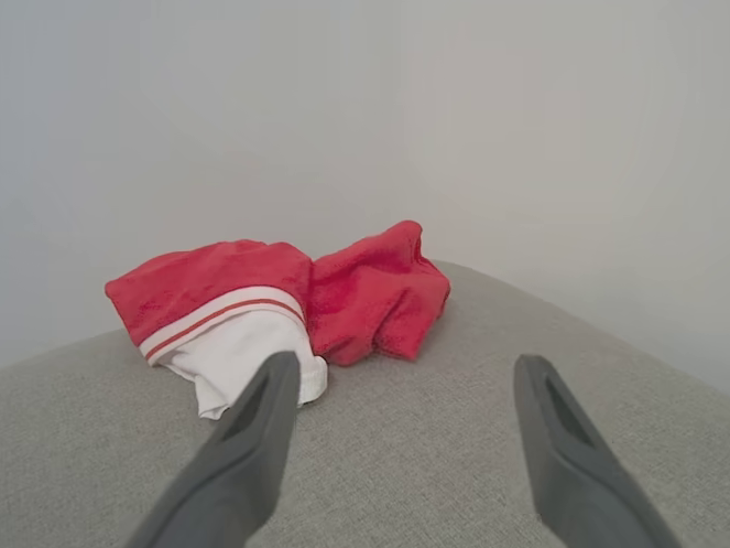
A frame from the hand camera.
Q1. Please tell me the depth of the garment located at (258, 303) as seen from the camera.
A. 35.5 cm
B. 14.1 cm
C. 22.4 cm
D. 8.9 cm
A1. A

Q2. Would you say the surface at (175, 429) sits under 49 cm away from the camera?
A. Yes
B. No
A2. A

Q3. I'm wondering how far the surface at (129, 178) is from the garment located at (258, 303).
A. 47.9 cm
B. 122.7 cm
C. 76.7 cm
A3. A

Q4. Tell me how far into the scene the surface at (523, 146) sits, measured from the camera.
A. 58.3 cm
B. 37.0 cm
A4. A

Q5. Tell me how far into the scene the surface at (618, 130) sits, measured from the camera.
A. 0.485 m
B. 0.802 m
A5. A

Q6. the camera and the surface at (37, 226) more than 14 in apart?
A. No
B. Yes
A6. B

